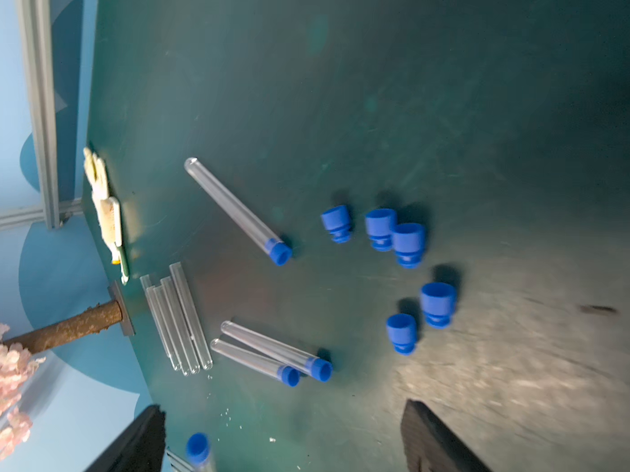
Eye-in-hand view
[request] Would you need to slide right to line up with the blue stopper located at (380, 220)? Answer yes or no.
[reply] Yes
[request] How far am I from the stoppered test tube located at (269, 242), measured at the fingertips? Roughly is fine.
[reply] 16 centimeters
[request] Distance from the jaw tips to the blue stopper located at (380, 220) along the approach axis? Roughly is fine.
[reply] 9 centimeters
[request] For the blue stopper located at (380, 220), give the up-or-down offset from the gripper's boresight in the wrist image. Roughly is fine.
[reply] 3 centimeters up
